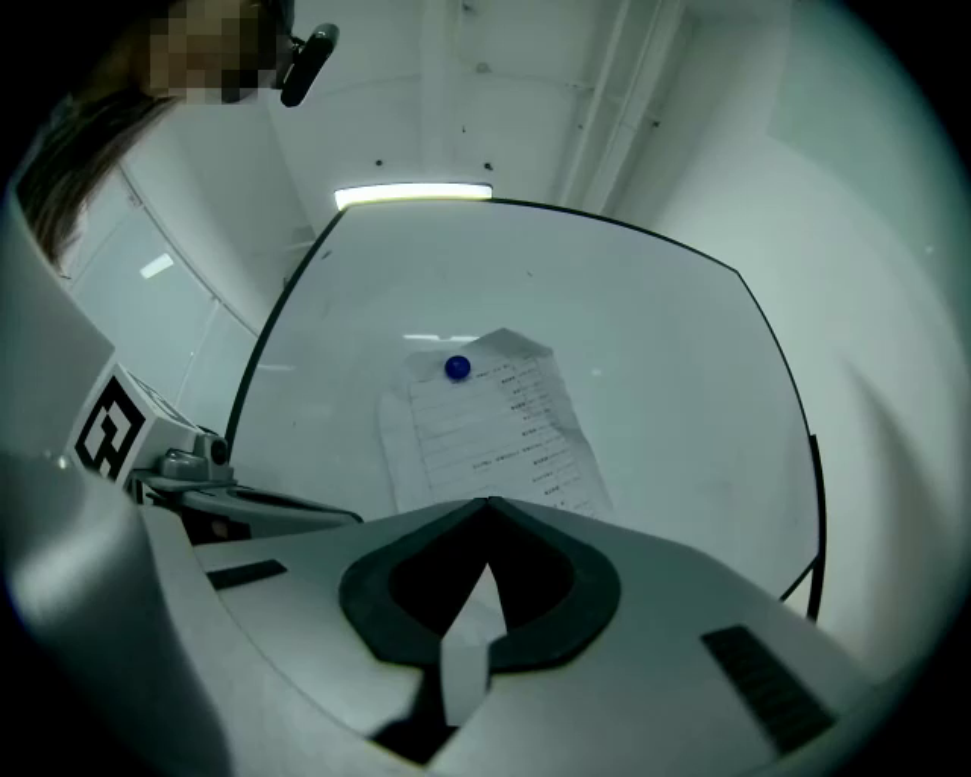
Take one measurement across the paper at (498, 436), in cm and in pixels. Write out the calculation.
True size: about 20.8 cm
Edges: (388, 461), (575, 419)
Size in the image = sqrt((575 - 388)^2 + (461 - 419)^2) = 192 px
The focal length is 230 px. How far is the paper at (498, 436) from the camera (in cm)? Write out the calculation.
Depth = focal length * true size / size in the image = 230 * 20.8 / 192 = 24.9 cm
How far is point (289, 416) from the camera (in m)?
0.230
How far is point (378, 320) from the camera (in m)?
0.293
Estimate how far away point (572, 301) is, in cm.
33.1
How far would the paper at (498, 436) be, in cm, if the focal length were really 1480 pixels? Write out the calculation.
Depth = focal length * true size / size in the image = 1480 * 20.8 / 192 = 160.3 cm
